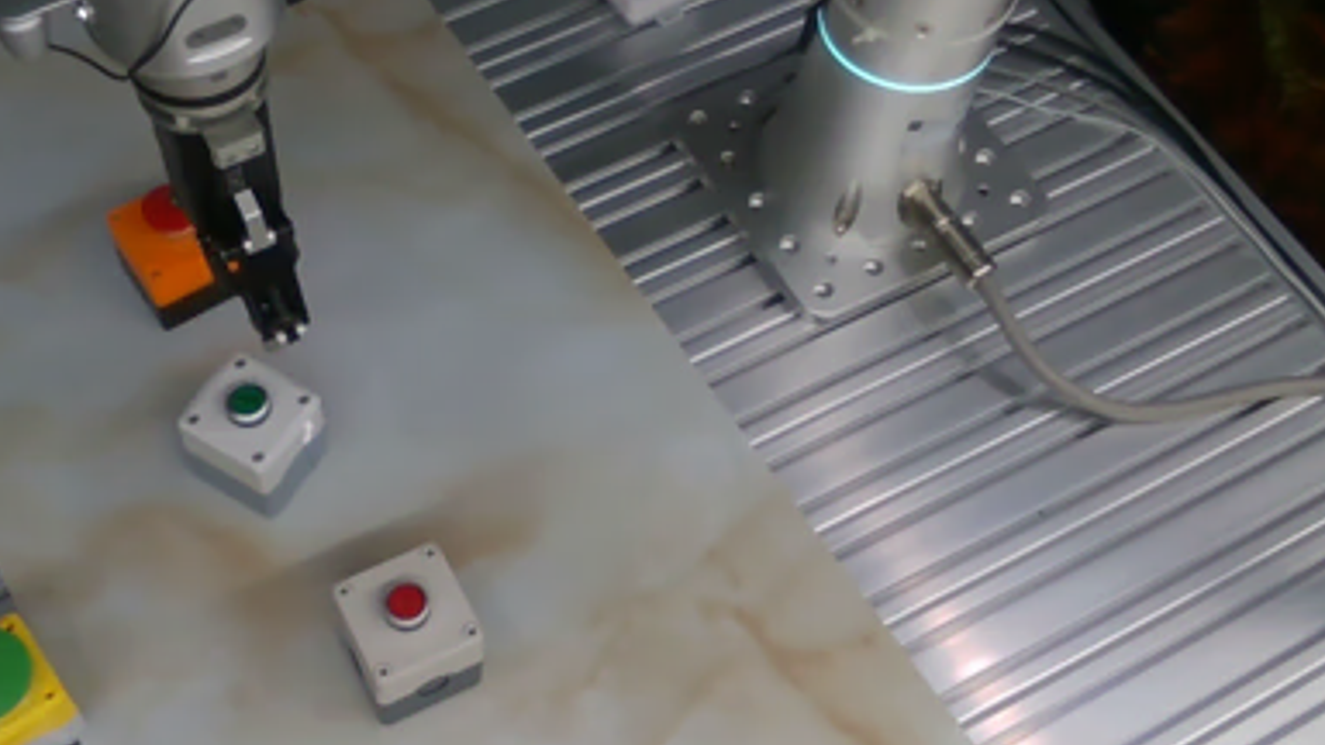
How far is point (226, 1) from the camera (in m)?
0.711
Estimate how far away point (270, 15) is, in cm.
74.9
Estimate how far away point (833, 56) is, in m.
1.093
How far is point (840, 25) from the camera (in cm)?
107.0
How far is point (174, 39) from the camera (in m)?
0.719
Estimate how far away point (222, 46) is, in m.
0.734
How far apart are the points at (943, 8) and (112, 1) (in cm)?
55.7
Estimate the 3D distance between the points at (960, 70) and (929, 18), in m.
0.070
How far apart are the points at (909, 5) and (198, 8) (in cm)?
51.1
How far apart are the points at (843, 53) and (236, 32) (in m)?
0.505
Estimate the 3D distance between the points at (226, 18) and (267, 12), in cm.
3.0
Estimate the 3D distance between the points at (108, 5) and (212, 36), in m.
0.047
